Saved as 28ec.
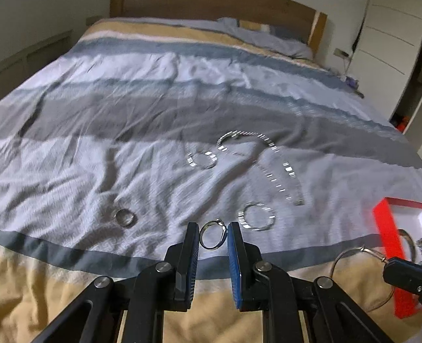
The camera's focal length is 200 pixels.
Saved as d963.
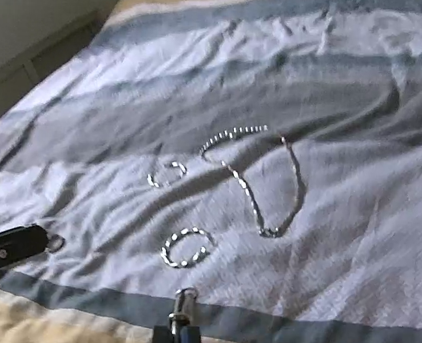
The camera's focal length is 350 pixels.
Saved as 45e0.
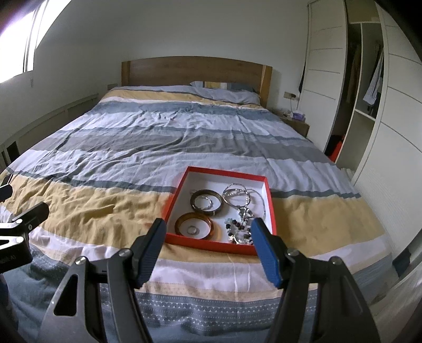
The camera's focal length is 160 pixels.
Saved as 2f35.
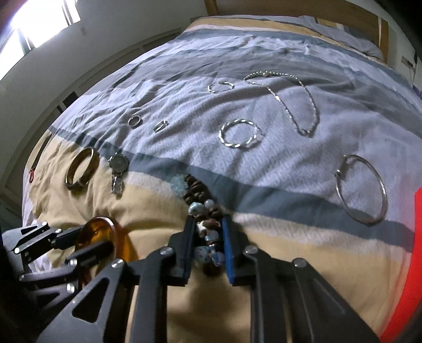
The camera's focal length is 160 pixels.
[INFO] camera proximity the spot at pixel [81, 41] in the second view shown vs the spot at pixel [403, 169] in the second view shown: spot at pixel [403, 169] in the second view shown
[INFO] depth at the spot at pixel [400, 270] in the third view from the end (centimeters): 20.0
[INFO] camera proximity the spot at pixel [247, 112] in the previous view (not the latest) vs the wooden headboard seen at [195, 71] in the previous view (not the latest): spot at pixel [247, 112] in the previous view (not the latest)
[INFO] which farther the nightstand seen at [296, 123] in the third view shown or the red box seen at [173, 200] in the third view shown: nightstand
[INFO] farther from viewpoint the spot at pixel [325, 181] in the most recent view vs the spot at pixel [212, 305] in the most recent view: spot at pixel [325, 181] in the most recent view
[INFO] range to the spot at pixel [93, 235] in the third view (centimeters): 24.1
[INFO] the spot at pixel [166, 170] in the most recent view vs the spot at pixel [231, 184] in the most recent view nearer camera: spot at pixel [231, 184] in the most recent view
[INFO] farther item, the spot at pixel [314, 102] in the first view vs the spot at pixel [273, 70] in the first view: spot at pixel [273, 70] in the first view
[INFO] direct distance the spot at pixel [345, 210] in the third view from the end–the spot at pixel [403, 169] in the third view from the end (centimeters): 7.3
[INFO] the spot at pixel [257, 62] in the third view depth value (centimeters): 152.9
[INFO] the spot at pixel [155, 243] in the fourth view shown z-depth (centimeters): 10.8
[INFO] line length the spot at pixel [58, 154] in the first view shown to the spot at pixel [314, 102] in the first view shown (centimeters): 66.8
